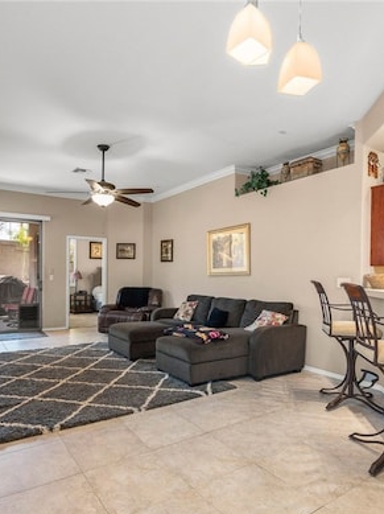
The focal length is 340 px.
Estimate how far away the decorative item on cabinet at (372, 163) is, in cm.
388.5
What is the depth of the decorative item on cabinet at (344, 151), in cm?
412.5
